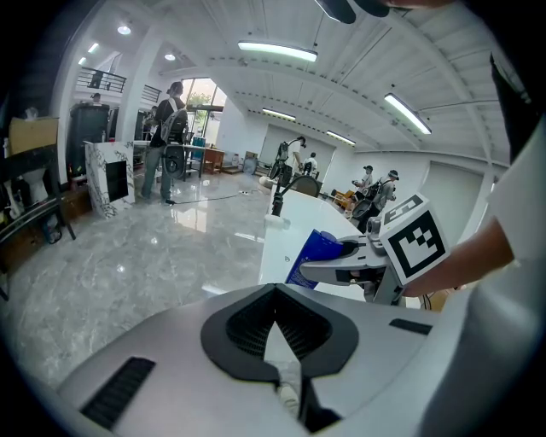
Prompt: Range to the tub wall at 277,247?
1. 0.24 m
2. 0.45 m
Response: 2. 0.45 m

Prompt: Please estimate how far the bottle at 314,256 lies from the point at 302,186.
1. 4.77 m
2. 0.63 m
3. 1.23 m
4. 2.43 m
Response: 4. 2.43 m

Prompt: Does the bottle at 314,256 or the point at 306,102 sit farther from the camera?
1. the point at 306,102
2. the bottle at 314,256
Response: 1. the point at 306,102

Prompt: The point at 215,183 to the tub wall at 277,247, how far?
1. 2.95 m
2. 1.56 m
3. 5.59 m
Response: 1. 2.95 m

Prompt: Along the viewing direction, how far away is the point at 243,125?
1. 4.29 m
2. 7.20 m
3. 12.06 m
Response: 1. 4.29 m

Prompt: Less than 1 m from the camera: is that where the point at 302,186 is?
1. No
2. Yes
Response: 1. No

Prompt: I need to know: is the point at 372,246 nearer the camera than the point at 217,171 is?
1. Yes
2. No
Response: 1. Yes

Prompt: What depth would a depth sensor at the camera report for the point at 215,183?
1. 2.87 m
2. 1.57 m
Response: 1. 2.87 m

